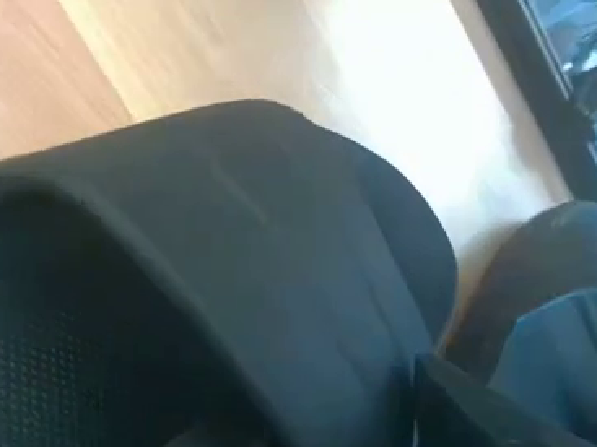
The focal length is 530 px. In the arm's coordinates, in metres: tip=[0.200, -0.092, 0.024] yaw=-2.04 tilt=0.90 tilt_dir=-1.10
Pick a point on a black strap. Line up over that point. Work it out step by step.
Black strap: pixel (202, 241)
Where the gripper would land: (363, 381)
Offset right in the image ≈ -0.041 m
Offset up in the image ≈ 0.019 m
Image right, in the arm's axes = (cos(yaw), sin(yaw)) = (cos(-2.04), sin(-2.04)) = (-0.452, -0.892)
Image up, in the arm's axes = (-sin(yaw), cos(yaw)) = (0.892, -0.452)
Move = offset right × image right + offset up × image up = -0.041 × (-0.452, -0.892) + 0.019 × (0.892, -0.452) = (0.035, 0.028) m
New position = tip + move = (0.200, -0.092) + (0.035, 0.028) = (0.235, -0.064) m
Length of the move = √(0.035² + 0.028²) = 0.045 m
Already lined up (within 0.02 m)? 0.045 ≥ 0.02, so no
